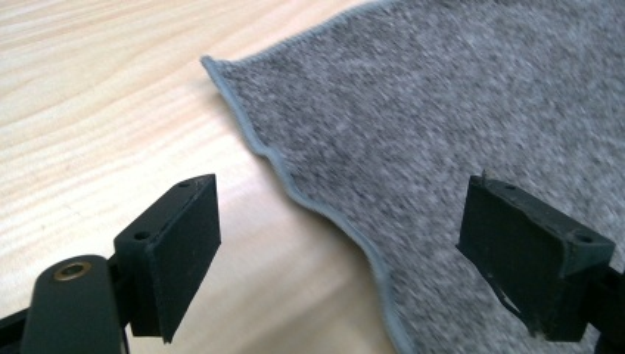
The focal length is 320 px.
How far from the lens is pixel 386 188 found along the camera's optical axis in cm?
14.9

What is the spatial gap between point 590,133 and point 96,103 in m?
0.261

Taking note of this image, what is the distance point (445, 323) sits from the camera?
4.88 inches

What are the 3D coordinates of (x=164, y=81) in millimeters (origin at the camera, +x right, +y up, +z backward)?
(-77, 50, -167)

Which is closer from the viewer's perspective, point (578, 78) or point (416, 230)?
point (416, 230)

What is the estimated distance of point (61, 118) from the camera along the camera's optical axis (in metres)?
0.152

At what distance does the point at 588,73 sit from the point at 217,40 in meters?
0.227

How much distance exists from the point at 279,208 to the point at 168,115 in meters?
0.074

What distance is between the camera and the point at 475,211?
0.291 feet

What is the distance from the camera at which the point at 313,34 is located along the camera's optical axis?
19.1 centimetres

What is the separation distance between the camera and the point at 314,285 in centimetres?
12.8

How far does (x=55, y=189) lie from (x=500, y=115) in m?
0.222

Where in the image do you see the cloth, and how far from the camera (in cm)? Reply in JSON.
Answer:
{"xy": [459, 96], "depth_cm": 17.8}

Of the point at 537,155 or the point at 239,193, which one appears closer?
the point at 239,193

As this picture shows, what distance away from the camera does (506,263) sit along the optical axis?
0.257ft

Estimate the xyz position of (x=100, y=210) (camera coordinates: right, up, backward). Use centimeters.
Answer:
(-8.9, -1.4, -13.4)

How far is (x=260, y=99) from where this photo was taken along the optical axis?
166mm

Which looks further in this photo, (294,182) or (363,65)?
(363,65)
